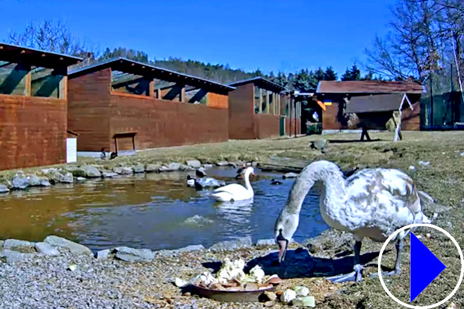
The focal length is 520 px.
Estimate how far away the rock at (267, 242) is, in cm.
705.5
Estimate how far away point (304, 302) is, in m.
4.22
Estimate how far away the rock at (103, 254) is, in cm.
632.2
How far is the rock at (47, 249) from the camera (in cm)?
659.4
